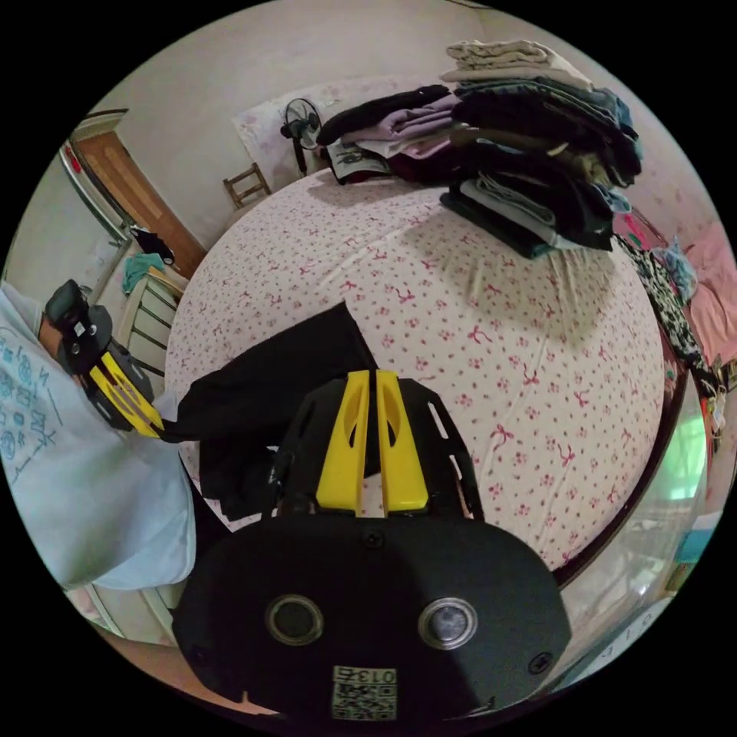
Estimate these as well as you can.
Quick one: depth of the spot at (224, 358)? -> 323 mm.
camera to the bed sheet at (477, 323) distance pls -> 263 mm.
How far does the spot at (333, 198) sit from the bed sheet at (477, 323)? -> 524 mm.
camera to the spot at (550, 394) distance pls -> 211 mm.
